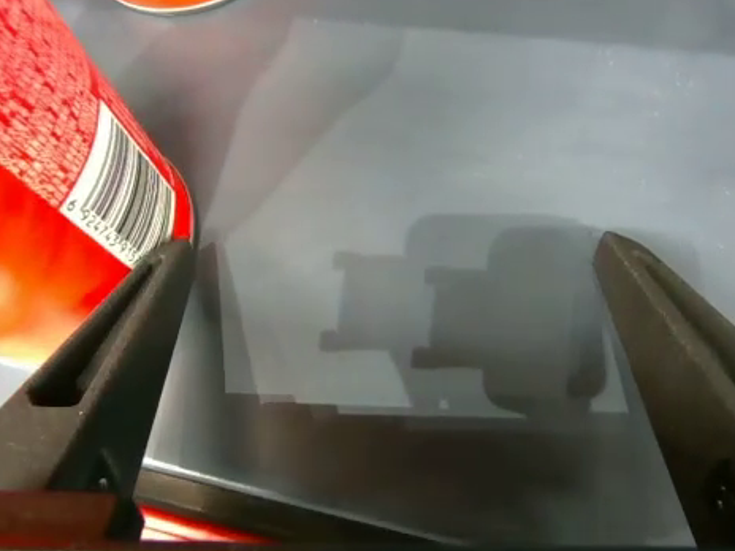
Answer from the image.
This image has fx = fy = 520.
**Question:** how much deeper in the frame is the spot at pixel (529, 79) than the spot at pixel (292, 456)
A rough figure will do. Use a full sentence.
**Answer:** The additional distance from the camera to the spot at pixel (529, 79), beyond the spot at pixel (292, 456), is 2 cm.

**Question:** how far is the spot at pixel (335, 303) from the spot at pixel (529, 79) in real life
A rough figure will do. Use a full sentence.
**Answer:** A string stretched from the spot at pixel (529, 79) to the spot at pixel (335, 303) would measure 8 cm.

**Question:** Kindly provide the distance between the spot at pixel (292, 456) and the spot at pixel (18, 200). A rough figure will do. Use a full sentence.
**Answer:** The spot at pixel (18, 200) lies at a distance from the spot at pixel (292, 456) of about 7 cm.

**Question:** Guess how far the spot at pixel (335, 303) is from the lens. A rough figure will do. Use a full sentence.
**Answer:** The spot at pixel (335, 303) has a depth from the camera of 12 cm.

